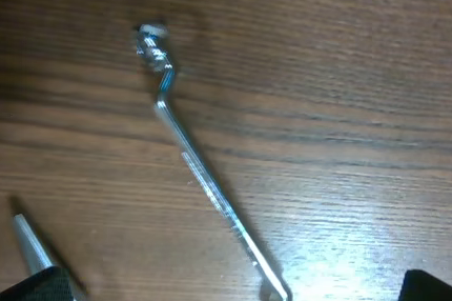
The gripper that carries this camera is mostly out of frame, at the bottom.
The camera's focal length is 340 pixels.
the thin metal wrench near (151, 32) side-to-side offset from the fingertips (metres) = left 0.033
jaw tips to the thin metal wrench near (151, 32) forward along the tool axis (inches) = 2.8
